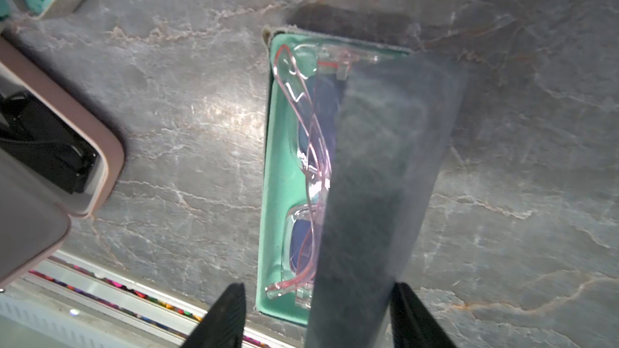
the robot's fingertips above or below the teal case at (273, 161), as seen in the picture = Below.
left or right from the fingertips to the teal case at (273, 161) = Left.
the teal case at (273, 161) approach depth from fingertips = 5.4 centimetres.
